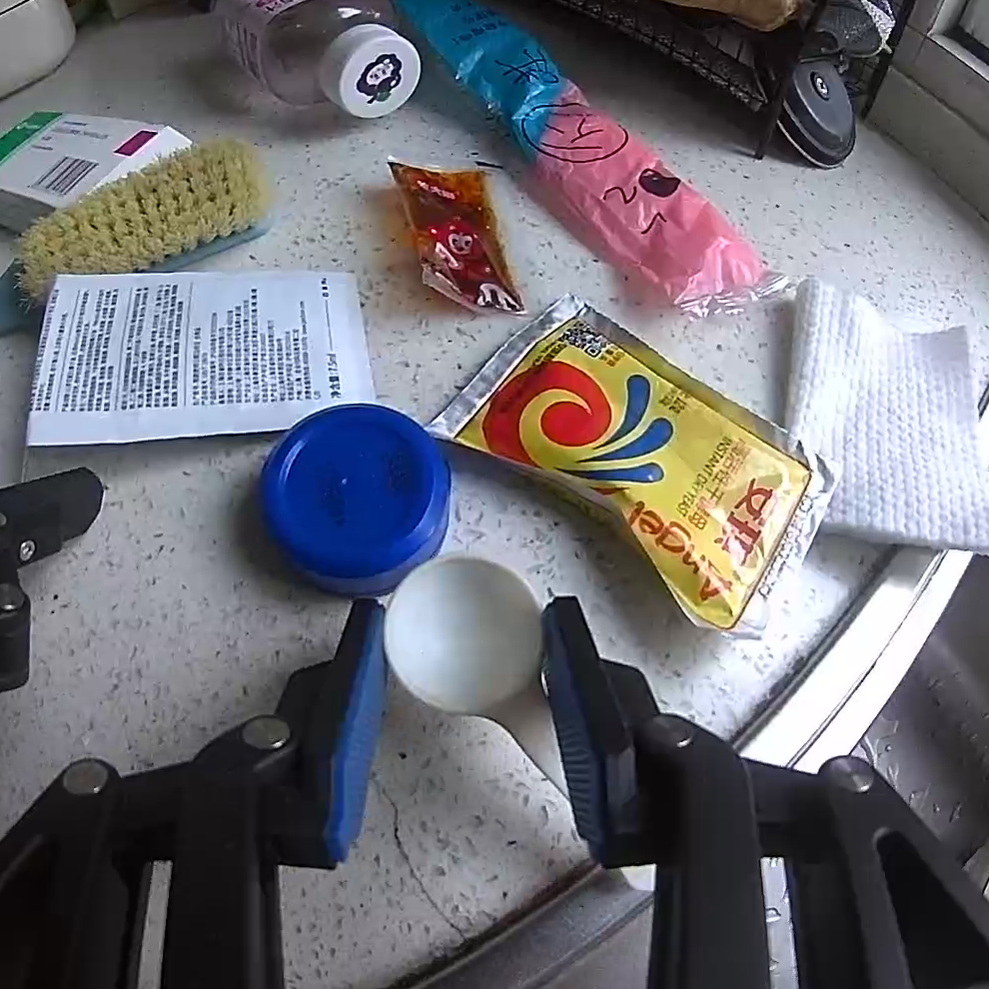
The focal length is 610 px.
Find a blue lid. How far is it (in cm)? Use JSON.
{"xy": [358, 494], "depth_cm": 13.4}
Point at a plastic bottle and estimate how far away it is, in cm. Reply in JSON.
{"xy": [313, 35], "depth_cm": 20.3}
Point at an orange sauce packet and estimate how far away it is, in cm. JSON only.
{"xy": [458, 240], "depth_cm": 18.6}
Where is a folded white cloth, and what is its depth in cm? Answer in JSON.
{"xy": [887, 420], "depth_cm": 16.1}
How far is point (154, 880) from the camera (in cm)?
10.3
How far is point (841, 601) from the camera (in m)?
0.14
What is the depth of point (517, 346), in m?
0.17
